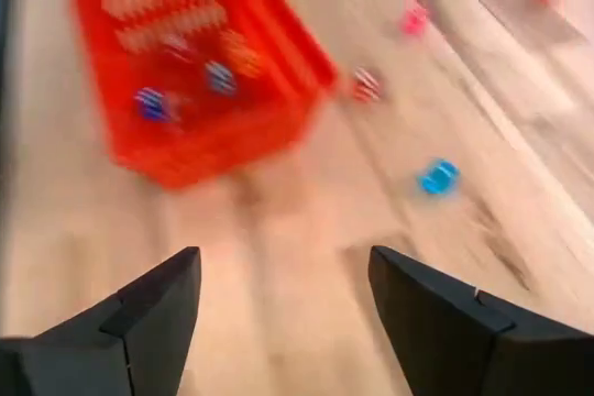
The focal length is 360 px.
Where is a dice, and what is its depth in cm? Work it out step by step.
Position in the image: (219, 75)
Edges: (221, 65), (221, 94)
Size in pixels = 94 - 65 = 29 px
Real size ≈ 1.9 cm
Distance = focal length × real size / size in pixels = 360 × 1.9 / 29 = 23.6 cm
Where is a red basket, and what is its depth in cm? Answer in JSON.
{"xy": [233, 128], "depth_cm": 16.4}
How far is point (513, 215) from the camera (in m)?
0.19
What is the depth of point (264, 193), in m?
0.21
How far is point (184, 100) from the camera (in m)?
0.24
